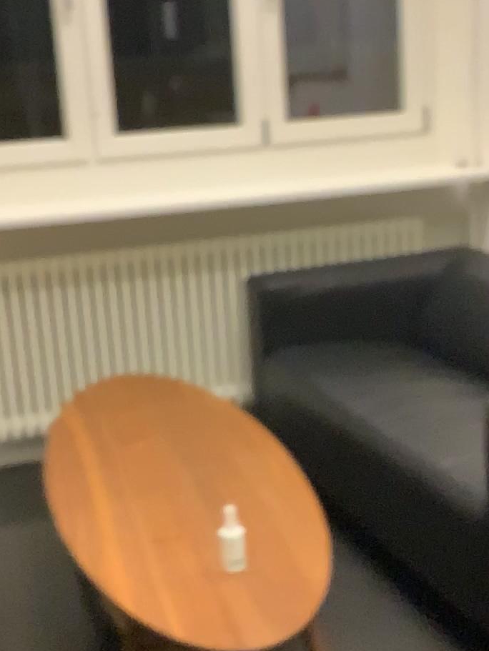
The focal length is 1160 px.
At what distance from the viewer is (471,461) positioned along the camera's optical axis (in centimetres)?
260

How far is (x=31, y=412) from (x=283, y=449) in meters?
0.96

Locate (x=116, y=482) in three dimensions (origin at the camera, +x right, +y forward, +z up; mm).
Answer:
(-297, 2715, -367)

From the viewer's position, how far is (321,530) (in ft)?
7.73

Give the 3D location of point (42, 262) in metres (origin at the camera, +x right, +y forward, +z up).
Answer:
(-0.68, 3.88, 0.21)

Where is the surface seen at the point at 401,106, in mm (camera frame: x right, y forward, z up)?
(585, 4304, 813)

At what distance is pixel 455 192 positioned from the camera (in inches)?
165

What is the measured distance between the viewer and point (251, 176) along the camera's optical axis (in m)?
4.12

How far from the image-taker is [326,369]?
3.57 metres

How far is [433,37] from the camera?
4.22 m

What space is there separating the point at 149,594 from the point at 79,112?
223cm

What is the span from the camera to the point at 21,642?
280 cm

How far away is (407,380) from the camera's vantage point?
332 centimetres

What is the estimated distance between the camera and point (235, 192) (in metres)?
4.01
